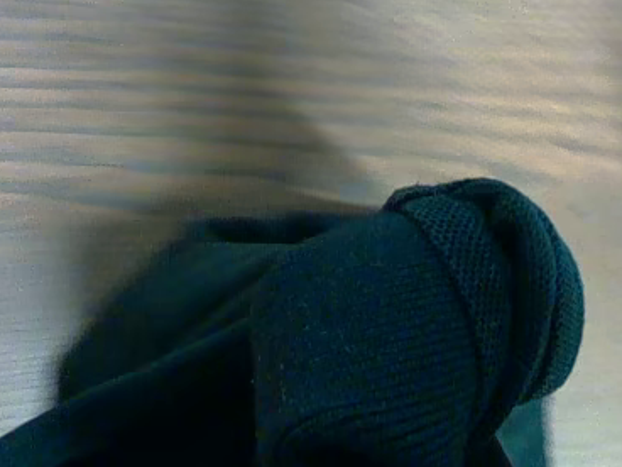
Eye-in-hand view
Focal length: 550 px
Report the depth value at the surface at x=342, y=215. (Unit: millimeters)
270
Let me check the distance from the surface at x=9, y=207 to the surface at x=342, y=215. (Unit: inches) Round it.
6
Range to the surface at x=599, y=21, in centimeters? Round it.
29
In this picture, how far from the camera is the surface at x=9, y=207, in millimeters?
260
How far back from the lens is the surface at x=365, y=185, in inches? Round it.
11
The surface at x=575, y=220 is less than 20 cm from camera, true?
No.
